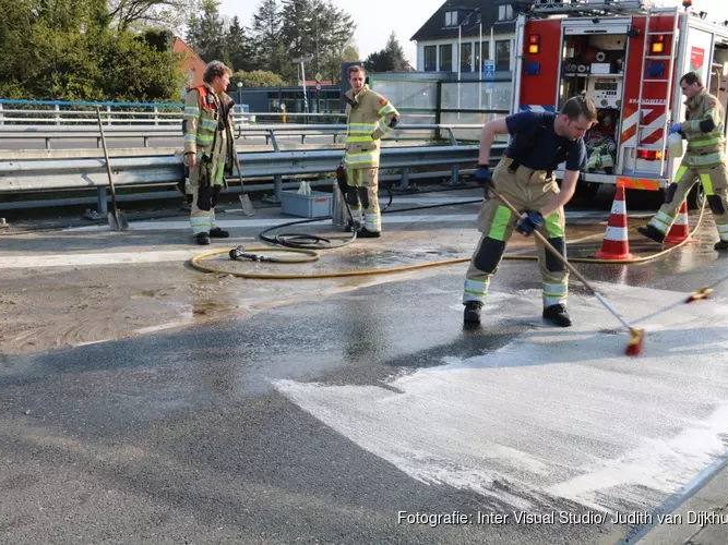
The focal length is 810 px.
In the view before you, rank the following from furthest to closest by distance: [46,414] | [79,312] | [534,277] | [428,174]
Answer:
[428,174] > [534,277] > [79,312] > [46,414]

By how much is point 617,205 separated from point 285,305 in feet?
13.2

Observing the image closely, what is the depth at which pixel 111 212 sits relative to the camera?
955cm

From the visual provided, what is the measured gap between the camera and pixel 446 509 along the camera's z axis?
319cm

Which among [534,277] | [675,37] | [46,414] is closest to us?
[46,414]

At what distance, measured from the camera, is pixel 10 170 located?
8.58 metres

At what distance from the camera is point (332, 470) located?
348 centimetres

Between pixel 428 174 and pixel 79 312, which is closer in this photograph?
pixel 79 312

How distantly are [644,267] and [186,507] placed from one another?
243 inches

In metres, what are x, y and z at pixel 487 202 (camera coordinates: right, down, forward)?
(0.89, -0.51, 5.87)

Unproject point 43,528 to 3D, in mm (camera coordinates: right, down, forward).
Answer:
(-1170, 933, 2955)

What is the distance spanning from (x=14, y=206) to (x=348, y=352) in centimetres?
581

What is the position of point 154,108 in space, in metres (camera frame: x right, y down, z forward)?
(-8.66, -6.79, 33.50)

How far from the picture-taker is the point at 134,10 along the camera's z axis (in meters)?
37.9

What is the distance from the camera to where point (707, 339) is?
5570 millimetres

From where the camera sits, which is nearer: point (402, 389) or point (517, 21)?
point (402, 389)

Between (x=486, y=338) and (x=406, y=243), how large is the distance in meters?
3.65

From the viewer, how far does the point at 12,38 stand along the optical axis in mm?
33205

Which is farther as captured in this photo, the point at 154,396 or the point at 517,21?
the point at 517,21

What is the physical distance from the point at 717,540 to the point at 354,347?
265 centimetres

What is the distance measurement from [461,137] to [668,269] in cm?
1149

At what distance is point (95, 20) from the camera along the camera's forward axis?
118 feet

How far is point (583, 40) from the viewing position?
11848mm
